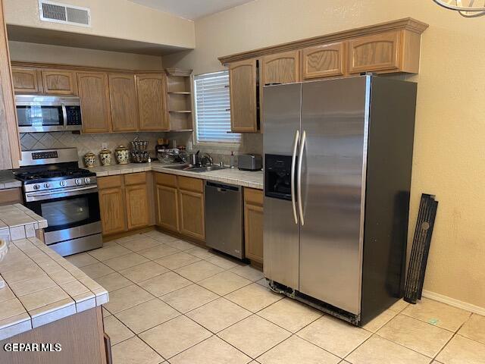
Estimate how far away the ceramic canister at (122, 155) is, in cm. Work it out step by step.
Edges: (122, 145), (122, 164)
True size ~ 26.3 cm
Size in pixels = 164 - 145 = 19 px
Focal length ~ 360 px
Distance = focal length * true size / size in pixels = 360 * 26.3 / 19 = 498.3 cm
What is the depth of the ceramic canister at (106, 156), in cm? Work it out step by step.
Edges: (105, 148), (105, 165)
True size ~ 24.0 cm
Size in pixels = 165 - 148 = 17 px
Distance = focal length * true size / size in pixels = 360 * 24.0 / 17 = 508.2 cm
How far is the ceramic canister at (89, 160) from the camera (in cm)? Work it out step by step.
Edges: (89, 151), (89, 168)
True size ~ 21.3 cm
Size in pixels = 168 - 151 = 17 px
Distance = focal length * true size / size in pixels = 360 * 21.3 / 17 = 451.1 cm
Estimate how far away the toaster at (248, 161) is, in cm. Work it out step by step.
Edges: (237, 162), (262, 162)
True size ~ 28.6 cm
Size in pixels = 262 - 237 = 25 px
Distance = focal length * true size / size in pixels = 360 * 28.6 / 25 = 411.8 cm
